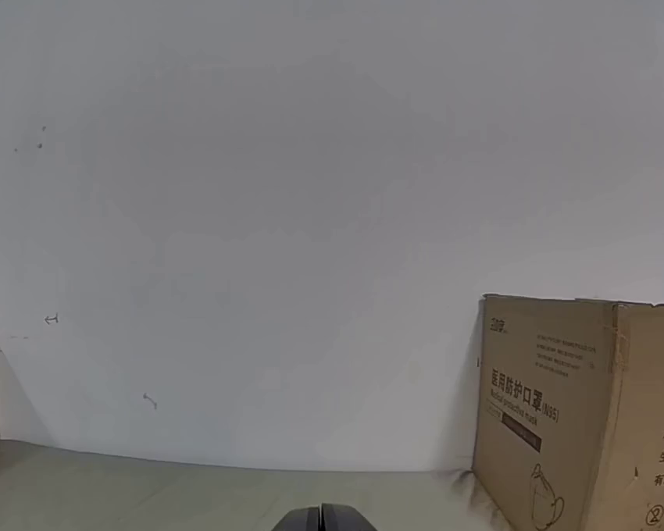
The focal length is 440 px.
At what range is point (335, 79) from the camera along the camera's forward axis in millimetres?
1218

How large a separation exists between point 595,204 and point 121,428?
61.93 inches

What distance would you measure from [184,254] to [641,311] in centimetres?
107.7

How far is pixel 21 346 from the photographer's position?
1164mm

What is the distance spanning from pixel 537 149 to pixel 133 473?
145.6 centimetres

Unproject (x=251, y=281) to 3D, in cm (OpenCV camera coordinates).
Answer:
(-21.8, 4.1, 118.4)

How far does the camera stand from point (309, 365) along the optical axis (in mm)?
1170

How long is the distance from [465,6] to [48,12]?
56.28 inches

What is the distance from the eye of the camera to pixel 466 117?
3.977ft

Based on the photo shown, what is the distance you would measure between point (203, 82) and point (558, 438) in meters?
1.273

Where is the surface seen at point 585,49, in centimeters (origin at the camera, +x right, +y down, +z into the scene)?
(83.2, -74.2, 122.6)

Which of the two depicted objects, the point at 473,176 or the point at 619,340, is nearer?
the point at 619,340

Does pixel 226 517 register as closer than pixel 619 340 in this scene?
No

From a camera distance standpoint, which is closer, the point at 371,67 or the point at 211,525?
the point at 211,525

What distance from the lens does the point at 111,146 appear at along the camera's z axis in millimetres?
1206

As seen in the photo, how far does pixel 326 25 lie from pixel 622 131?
3.240 ft

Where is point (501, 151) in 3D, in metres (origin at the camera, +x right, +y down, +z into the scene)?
(0.485, -0.337, 1.207)

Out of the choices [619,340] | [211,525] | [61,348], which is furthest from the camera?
[61,348]

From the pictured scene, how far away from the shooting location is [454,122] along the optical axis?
3.973ft

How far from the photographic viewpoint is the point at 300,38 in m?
1.226

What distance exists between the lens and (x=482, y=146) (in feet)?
3.962

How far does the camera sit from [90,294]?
1.178 m

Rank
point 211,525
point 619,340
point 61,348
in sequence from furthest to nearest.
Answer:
point 61,348 > point 211,525 > point 619,340
